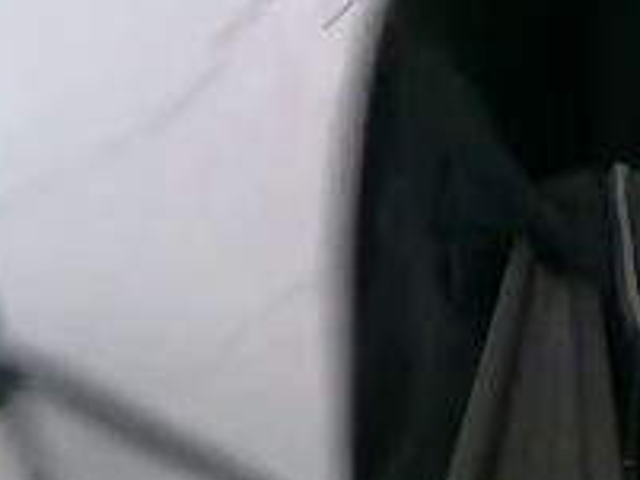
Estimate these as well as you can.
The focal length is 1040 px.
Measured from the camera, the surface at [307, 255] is one hundred twenty-seven centimetres away.
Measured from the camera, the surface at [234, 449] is one hundred eleven centimetres away.
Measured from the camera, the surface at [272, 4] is one hundred fifty-four centimetres away.
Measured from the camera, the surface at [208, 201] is one hundred thirty-one centimetres away.
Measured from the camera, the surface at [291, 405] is one hundred fourteen centimetres away.
